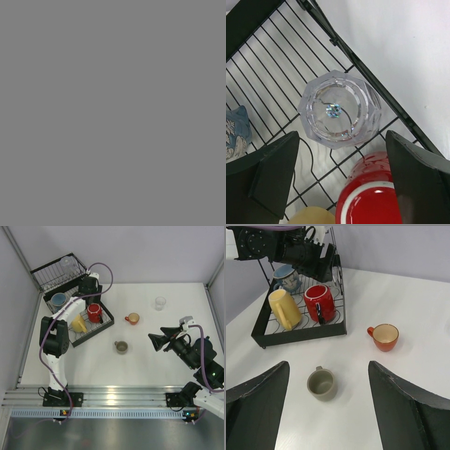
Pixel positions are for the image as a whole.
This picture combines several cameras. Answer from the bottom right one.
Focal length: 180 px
### Do you think the olive-grey mug at pixel (321,385) or the surface at (407,327) is closer to the camera? Use a full sentence.
Between the olive-grey mug at pixel (321,385) and the surface at (407,327), the one closer to the camera is the olive-grey mug at pixel (321,385).

### Do you think the surface at (243,349) or the surface at (428,338) is closer to the camera? Use a full sentence.
Between the surface at (243,349) and the surface at (428,338), the one closer to the camera is the surface at (428,338).

### Do you think the surface at (356,354) or the surface at (358,286) is closer to the camera? Use a full sentence.
Between the surface at (356,354) and the surface at (358,286), the one closer to the camera is the surface at (356,354).

### Do you think the surface at (444,338) or the surface at (237,356) is closer to the camera? Use a full sentence.
Between the surface at (444,338) and the surface at (237,356), the one closer to the camera is the surface at (444,338).

